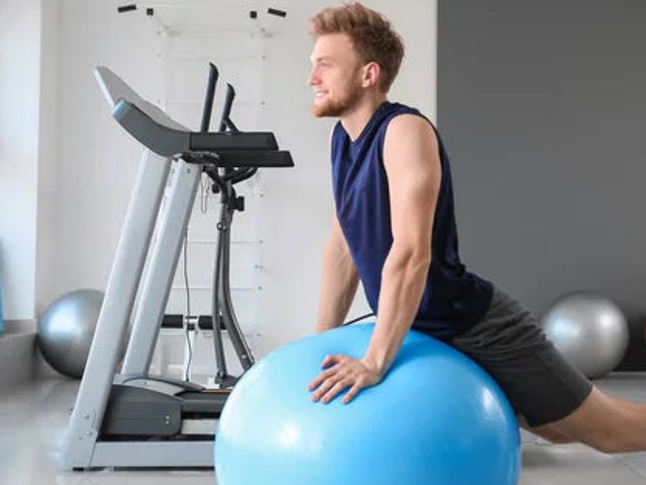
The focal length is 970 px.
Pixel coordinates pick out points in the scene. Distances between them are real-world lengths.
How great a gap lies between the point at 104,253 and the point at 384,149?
4.53m

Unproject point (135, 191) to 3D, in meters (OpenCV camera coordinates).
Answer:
(-0.58, -0.16, 3.03)

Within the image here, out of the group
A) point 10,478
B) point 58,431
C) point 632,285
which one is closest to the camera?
point 10,478

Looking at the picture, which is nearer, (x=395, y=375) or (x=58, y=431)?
(x=395, y=375)

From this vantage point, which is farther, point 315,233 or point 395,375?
point 315,233

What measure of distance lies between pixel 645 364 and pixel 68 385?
3.50 m

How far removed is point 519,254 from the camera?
6.15 metres

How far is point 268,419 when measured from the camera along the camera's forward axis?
1871 mm

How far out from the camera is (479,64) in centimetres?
621

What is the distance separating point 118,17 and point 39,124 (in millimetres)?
930

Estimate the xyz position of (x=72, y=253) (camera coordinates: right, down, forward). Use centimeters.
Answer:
(-158, 7, 621)

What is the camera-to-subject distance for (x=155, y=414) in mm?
3078

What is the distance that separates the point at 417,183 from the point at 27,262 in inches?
172

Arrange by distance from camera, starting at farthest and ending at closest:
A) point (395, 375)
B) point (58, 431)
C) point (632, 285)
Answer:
point (632, 285) → point (58, 431) → point (395, 375)

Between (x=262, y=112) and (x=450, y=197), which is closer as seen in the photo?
(x=450, y=197)

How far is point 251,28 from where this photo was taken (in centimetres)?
624

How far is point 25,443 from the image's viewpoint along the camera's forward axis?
3474mm

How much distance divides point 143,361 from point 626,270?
375 centimetres

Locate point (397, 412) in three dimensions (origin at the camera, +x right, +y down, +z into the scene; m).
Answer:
(0.14, 0.32, 1.80)

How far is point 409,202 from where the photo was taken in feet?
6.17

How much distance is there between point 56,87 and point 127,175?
71 cm

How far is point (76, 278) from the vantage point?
6189mm

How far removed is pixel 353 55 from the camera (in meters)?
2.06
